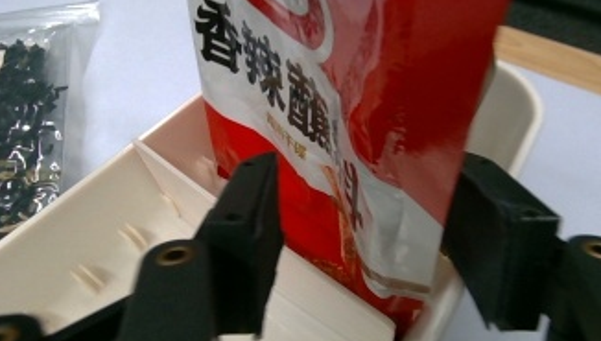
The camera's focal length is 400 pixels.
The depth of the cream plastic tub at x=58, y=246 is seventeen centimetres.
Given the spot at x=107, y=225 and the red snack bag at x=334, y=72, the farther one from the lens is the spot at x=107, y=225.
The real-world distance between the red snack bag at x=334, y=72 and the cream plastic tub at x=58, y=246 is approximately fifteen centimetres.
Measured from the camera, the farther of the spot at x=305, y=28 and the spot at x=59, y=63 is the spot at x=59, y=63.
The camera's distance to the spot at x=21, y=17 comes out to thirty-two centimetres.
Of the spot at x=404, y=177 and the spot at x=4, y=177, the one farther from the camera is the spot at x=4, y=177.
